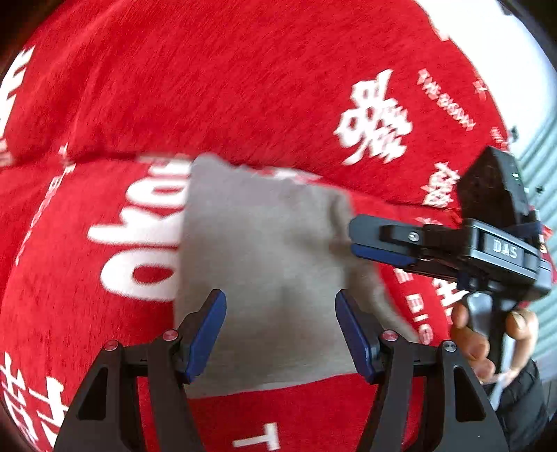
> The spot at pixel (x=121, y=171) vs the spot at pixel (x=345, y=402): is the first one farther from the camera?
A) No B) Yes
B
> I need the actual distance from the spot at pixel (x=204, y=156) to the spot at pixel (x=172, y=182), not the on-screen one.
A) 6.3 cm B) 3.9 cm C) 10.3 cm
A
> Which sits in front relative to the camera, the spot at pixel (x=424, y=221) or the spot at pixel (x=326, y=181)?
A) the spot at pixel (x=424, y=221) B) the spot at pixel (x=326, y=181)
B
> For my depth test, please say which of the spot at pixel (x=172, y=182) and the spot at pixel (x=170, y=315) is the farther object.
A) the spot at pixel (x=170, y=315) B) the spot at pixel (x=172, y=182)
B
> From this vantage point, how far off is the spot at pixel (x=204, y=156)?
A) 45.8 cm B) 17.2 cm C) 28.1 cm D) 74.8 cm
C
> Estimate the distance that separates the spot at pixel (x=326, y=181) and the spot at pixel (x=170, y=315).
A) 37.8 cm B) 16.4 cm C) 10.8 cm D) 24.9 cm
A
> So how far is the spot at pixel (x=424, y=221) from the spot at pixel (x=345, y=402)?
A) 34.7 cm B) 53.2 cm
B
